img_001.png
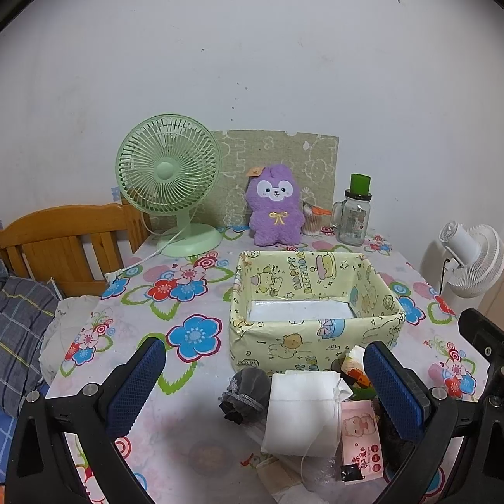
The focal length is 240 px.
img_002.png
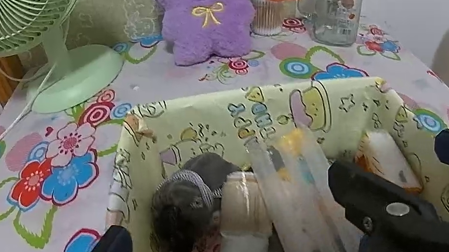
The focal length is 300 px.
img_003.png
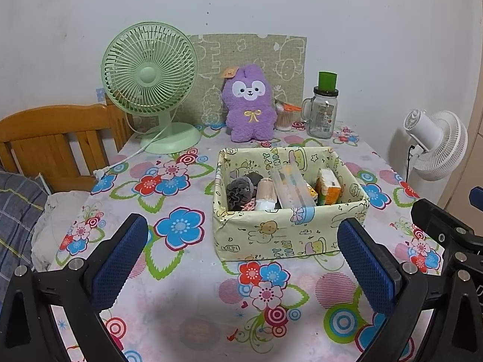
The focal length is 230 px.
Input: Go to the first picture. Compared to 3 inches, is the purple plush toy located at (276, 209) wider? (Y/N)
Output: Y
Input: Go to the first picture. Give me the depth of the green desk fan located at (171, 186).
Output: The distance from the camera to the green desk fan located at (171, 186) is 16.4 inches.
